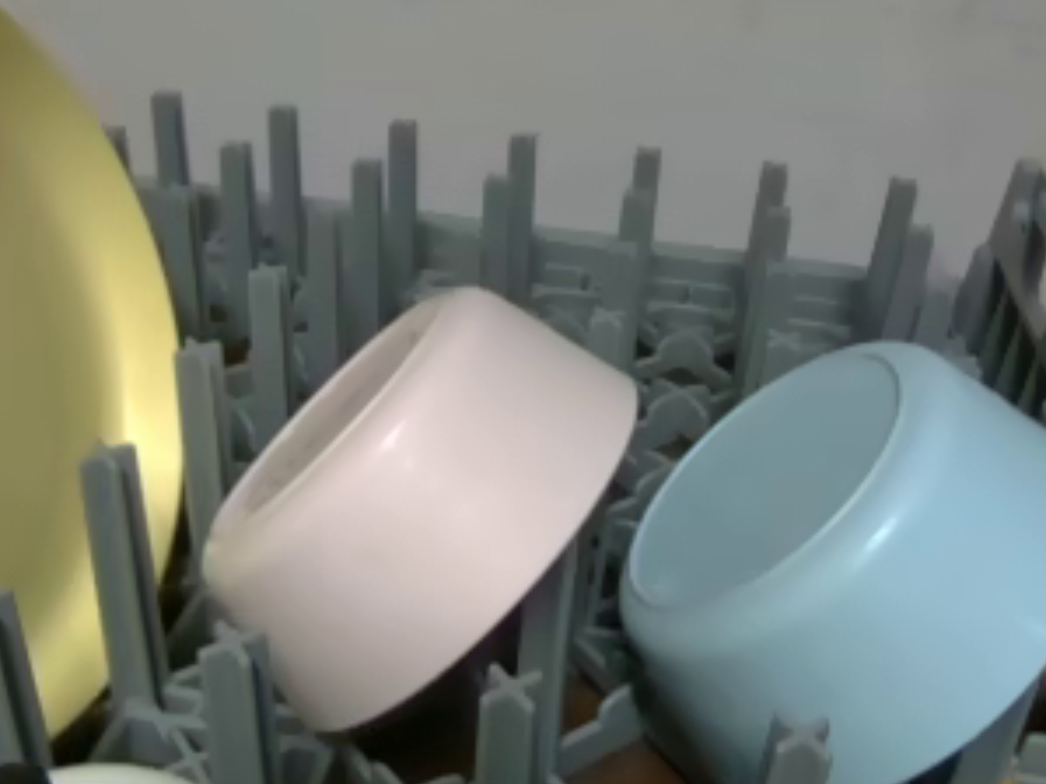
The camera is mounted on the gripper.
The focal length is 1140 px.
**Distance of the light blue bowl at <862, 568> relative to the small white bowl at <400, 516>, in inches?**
Approximately 3.7 in.

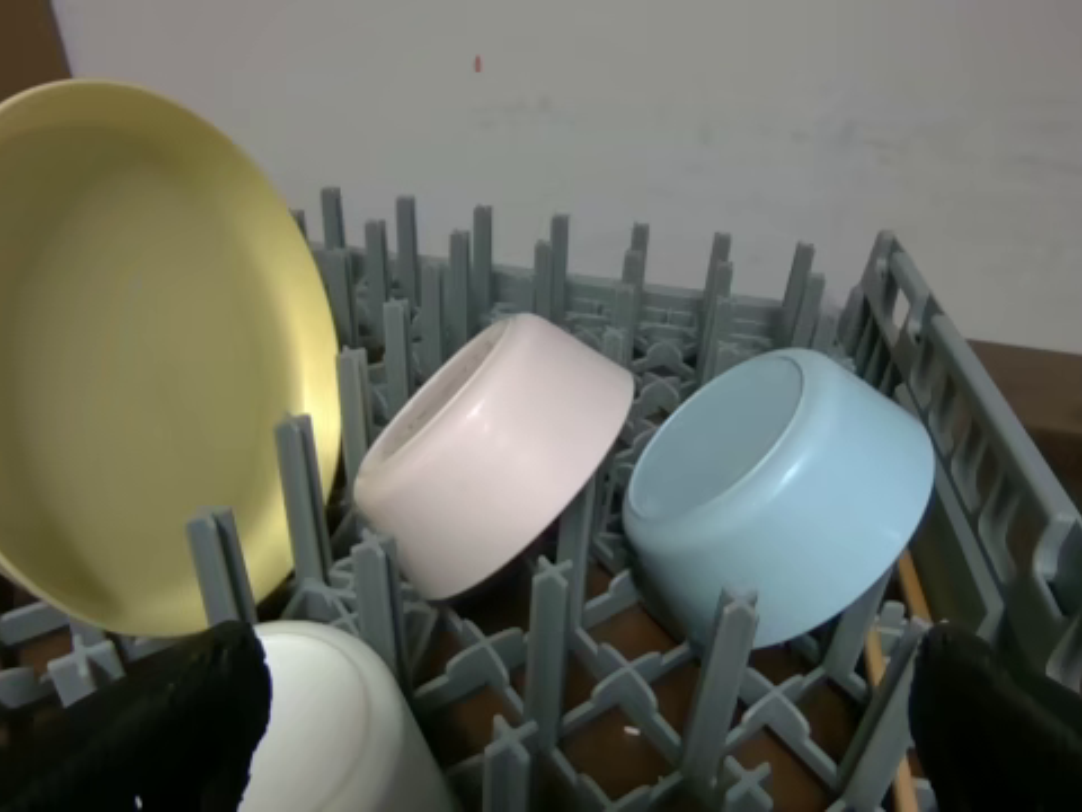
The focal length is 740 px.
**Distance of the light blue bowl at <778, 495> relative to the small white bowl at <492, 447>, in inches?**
Approximately 3.6 in.

